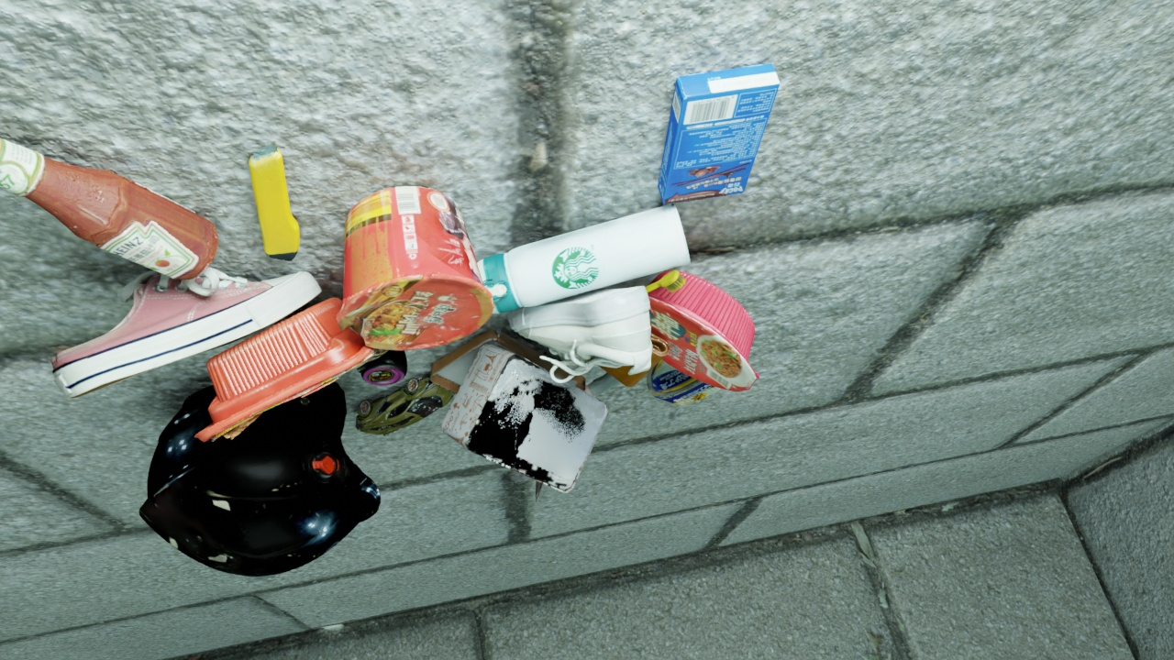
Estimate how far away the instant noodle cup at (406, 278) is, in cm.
77.5
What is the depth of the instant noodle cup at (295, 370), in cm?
84.2
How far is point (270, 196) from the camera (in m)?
0.722
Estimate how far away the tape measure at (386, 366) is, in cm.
102.0
